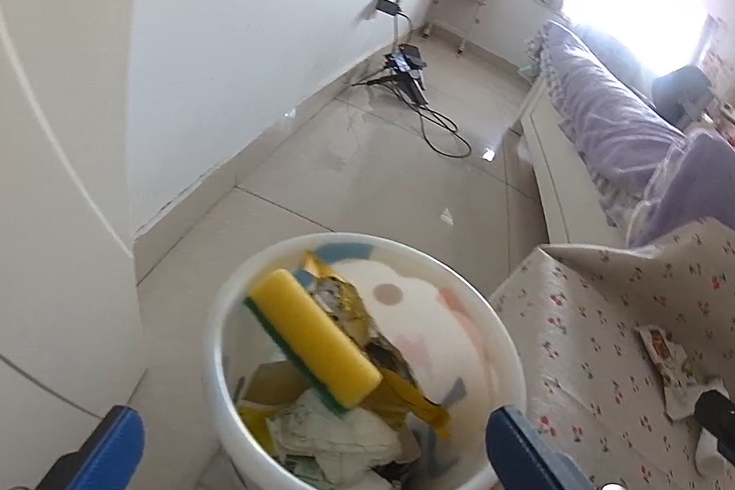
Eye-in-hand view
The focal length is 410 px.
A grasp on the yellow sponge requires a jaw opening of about 3.1 centimeters.
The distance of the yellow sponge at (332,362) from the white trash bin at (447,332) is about 11.1 centimeters.
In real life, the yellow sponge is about 8.6 centimeters long.
